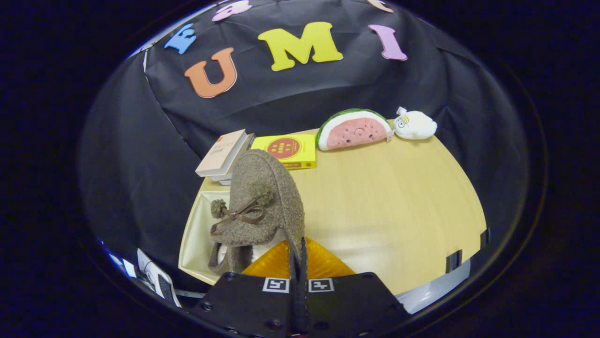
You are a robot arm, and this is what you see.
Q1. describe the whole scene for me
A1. A fisheye view of a light wood table in front of a black cloth backdrop with colorful letters on it. On the table are a watermelon-slice plush, a small white plush, a yellow box-like item with a red face design, some stacked books or boxes and a cream bin. A grey-brown fuzzy item with a bow and pom-poms is up close, by the gripper.

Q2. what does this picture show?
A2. A wrist-camera view of a gripper at a fuzzy grey-brown item over a wooden table with plush toys and boxes, with colorful letters on a black backdrop behind.

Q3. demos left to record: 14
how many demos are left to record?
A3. 14 demos

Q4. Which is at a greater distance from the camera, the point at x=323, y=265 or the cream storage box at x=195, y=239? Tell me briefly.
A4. I'd go with the cream storage box.

